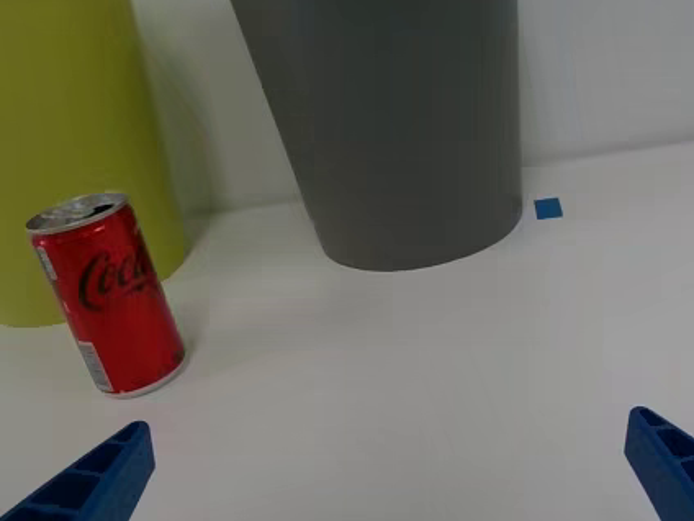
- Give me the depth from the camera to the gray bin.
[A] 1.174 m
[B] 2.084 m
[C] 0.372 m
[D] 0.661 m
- C
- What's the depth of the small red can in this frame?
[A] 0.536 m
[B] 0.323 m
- B
